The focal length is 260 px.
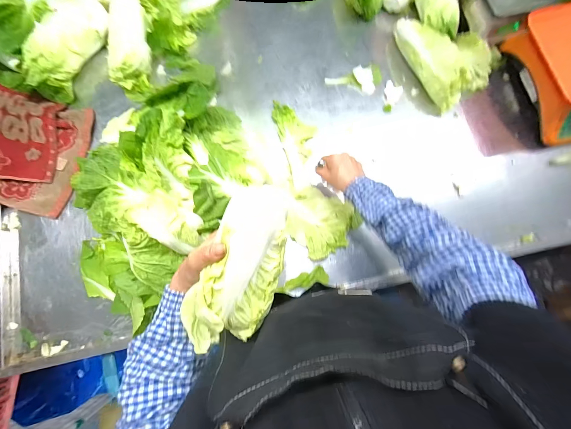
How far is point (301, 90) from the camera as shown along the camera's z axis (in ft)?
1.883

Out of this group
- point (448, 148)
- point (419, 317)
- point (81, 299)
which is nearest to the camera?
point (419, 317)

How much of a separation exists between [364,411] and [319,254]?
336 mm

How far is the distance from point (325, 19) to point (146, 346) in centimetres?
73.0

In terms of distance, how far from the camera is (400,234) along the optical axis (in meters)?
0.381

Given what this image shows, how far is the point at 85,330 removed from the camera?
44.3cm

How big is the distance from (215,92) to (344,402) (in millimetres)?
584

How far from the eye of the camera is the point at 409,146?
1.782ft

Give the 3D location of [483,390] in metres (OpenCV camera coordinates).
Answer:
(0.129, 0.114, 0.169)

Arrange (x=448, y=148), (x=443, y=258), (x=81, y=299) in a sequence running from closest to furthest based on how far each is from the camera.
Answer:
(x=443, y=258)
(x=81, y=299)
(x=448, y=148)

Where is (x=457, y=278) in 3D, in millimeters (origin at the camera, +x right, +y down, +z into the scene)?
(204, 76, 308)

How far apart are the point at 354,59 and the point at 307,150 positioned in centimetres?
23.3

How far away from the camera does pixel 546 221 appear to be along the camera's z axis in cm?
40.4

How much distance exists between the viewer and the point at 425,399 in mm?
174

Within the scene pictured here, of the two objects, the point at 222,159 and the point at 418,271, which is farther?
the point at 222,159

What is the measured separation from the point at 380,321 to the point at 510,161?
0.431m

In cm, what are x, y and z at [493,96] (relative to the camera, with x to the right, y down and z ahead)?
(38.5, -21.9, 48.2)

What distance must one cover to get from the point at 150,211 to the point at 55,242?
0.219 m

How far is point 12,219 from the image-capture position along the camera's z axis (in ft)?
1.516

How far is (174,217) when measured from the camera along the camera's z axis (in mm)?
419

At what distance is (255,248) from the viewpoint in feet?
0.839

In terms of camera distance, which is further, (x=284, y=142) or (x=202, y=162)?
(x=284, y=142)

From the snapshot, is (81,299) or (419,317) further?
(81,299)
